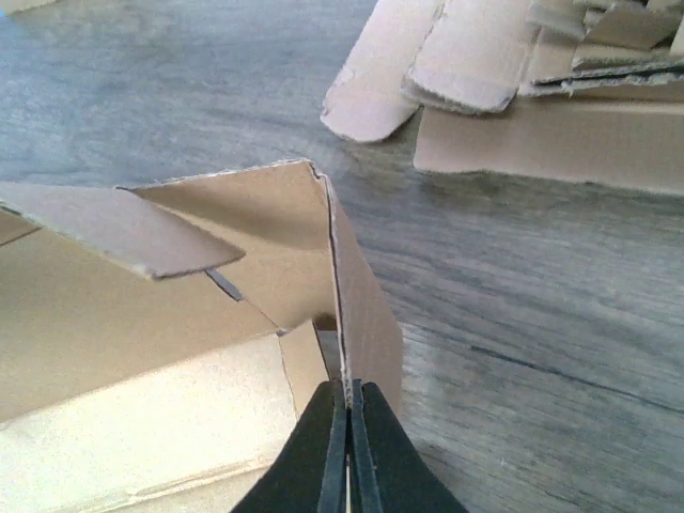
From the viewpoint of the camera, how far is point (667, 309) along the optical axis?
150 millimetres

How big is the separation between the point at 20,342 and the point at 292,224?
0.115 m

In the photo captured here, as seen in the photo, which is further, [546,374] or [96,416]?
[96,416]

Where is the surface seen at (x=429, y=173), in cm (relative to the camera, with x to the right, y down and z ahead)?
(4.5, -4.2, 21.2)

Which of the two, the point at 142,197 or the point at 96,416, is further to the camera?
the point at 96,416

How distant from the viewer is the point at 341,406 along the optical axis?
3.05 inches

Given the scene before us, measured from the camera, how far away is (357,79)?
254 mm

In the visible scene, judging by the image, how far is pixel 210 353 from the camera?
0.593 ft

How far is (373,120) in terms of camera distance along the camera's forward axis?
0.220 m

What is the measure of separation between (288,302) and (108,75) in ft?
1.121

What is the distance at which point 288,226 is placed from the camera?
0.116m

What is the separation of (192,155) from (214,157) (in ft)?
0.063

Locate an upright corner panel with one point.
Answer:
(358, 299)

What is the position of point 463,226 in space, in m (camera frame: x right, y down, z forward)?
(0.057, -0.014, 0.192)

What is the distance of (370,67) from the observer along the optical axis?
0.840ft

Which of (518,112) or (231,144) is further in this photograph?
(231,144)

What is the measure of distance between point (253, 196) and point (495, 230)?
0.401 feet

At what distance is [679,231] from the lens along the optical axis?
0.161 metres
